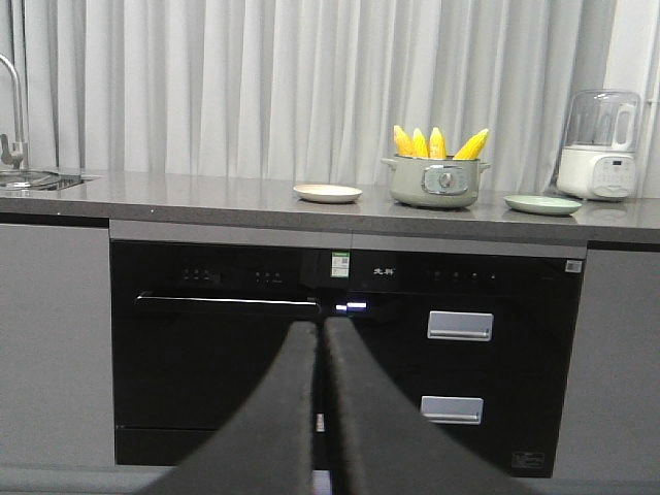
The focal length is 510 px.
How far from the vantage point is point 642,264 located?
4.191ft

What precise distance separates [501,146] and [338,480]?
6.266 feet

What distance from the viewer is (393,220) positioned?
1.239 metres

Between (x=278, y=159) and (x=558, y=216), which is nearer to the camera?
(x=558, y=216)

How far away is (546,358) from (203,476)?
1.443 meters

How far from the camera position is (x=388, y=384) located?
0.285ft

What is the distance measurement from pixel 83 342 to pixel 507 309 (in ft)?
3.491

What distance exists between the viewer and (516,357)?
4.368 feet

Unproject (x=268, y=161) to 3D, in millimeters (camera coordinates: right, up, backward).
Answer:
(-175, 231, -1832)

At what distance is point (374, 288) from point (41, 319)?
817mm

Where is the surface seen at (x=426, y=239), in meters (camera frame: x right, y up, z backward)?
(0.268, -0.035, -1.256)

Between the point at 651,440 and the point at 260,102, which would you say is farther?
the point at 260,102

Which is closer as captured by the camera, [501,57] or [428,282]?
[428,282]

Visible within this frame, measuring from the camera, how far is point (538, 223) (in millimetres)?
1243

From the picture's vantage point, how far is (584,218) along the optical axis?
53.24 inches

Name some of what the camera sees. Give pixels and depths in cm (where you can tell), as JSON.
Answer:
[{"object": "grey counter", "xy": [206, 197]}, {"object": "pale green pot", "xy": [434, 183], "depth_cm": 130.7}, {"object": "sink", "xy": [41, 179]}, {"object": "green plate", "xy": [542, 205], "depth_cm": 134.7}, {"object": "cream plate", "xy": [327, 193]}, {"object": "white blender", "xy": [598, 155], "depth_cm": 163.9}]

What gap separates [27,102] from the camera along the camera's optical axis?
176.7 centimetres

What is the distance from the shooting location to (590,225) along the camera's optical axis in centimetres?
125.2
